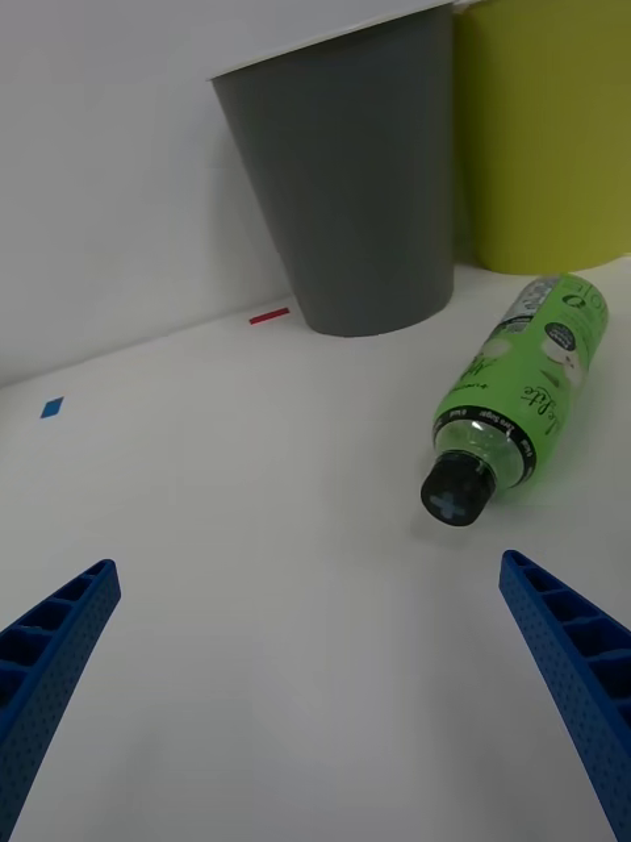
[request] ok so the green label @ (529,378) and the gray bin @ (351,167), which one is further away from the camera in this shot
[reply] The gray bin is more distant.
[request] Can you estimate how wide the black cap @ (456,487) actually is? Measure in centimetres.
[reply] Probably around 3.0 cm.
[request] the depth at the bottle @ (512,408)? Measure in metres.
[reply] Maybe 0.253 m.
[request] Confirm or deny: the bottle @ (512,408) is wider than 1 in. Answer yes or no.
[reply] Yes.
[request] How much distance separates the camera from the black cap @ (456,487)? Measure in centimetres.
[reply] About 23.9 cm from the camera.
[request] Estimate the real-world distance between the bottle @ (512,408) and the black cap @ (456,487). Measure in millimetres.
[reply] ~50 mm
